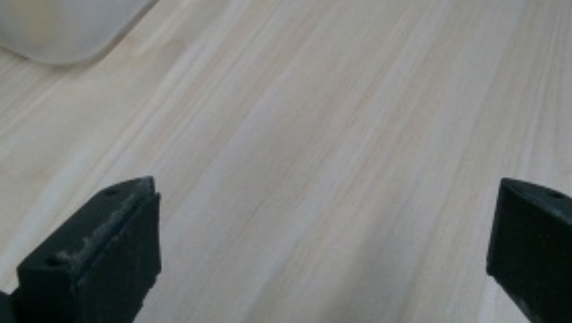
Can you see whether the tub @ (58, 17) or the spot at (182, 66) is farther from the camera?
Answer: the spot at (182, 66)
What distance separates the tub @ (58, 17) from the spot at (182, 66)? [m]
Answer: approximately 0.051m
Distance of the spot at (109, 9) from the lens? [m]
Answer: approximately 0.179m
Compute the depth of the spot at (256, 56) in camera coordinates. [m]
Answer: approximately 0.198m
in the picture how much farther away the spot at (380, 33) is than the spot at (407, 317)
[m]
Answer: approximately 0.067m
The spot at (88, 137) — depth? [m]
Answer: approximately 0.174m
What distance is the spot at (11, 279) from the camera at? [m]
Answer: approximately 0.144m
